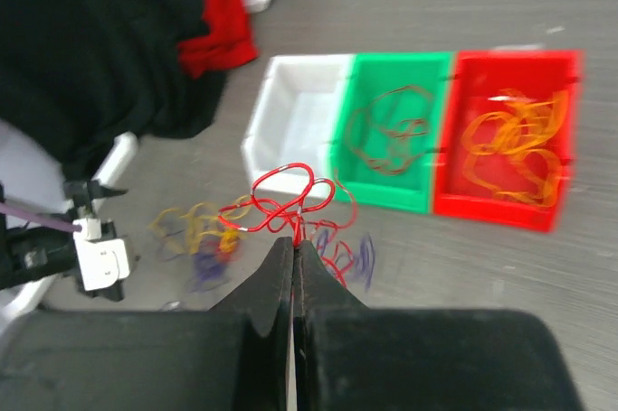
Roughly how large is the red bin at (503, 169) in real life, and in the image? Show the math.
True size: about 18.2 cm
Edges: (494, 222), (522, 51)
Size in the image = sqrt((522 - 494)^2 + (222 - 51)^2) = 173 px
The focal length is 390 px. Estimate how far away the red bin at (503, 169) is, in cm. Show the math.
Depth = focal length * true size / size in the image = 390 * 18.2 / 173 = 41.0 cm
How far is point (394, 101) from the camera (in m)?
0.531
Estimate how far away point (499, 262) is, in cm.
42.7
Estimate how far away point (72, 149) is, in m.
0.726
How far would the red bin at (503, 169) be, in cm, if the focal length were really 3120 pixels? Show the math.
Depth = focal length * true size / size in the image = 3120 * 18.2 / 173 = 328.2 cm
